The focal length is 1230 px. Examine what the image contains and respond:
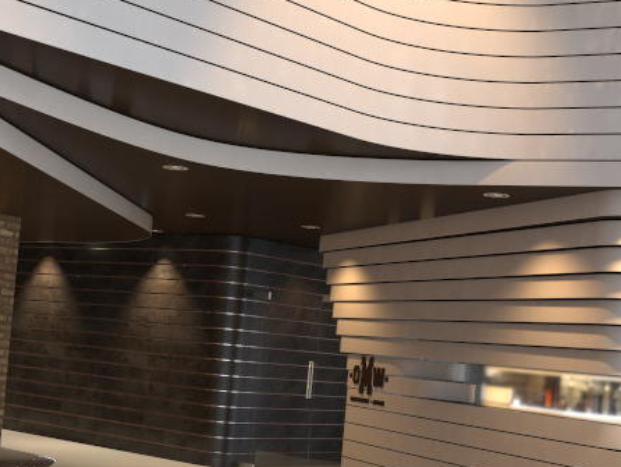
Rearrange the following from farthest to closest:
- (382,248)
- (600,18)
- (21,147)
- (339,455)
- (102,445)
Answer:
(102,445) > (339,455) > (382,248) > (600,18) > (21,147)

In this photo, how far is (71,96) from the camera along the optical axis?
7.55 meters

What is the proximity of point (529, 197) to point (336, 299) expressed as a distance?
13.9 feet

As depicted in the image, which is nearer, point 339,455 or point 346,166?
point 346,166

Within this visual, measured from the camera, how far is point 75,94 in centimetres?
759

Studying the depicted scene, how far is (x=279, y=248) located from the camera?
14213 millimetres

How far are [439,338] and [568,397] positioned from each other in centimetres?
148

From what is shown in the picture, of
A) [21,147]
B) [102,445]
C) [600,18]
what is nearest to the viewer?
[21,147]

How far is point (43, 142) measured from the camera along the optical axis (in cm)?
846

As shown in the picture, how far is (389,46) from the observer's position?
8.59 meters

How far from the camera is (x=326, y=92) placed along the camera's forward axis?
8.11 m

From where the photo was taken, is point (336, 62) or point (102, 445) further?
point (102, 445)

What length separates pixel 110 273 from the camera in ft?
50.5

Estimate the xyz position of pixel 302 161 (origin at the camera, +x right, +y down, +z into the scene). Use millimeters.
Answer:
(-61, -527, 9118)

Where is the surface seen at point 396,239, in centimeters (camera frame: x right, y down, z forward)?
(80, 6, 1175)

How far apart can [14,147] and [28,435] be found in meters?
8.73

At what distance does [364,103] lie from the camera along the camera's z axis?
8425 mm

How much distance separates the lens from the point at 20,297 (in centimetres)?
1646

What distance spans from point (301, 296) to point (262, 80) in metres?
6.45

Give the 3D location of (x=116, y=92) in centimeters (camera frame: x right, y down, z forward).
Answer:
(-118, -85, 745)

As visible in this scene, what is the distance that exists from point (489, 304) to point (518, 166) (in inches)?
77.5

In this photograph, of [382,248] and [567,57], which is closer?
[567,57]

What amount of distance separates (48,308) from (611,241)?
9.24 metres
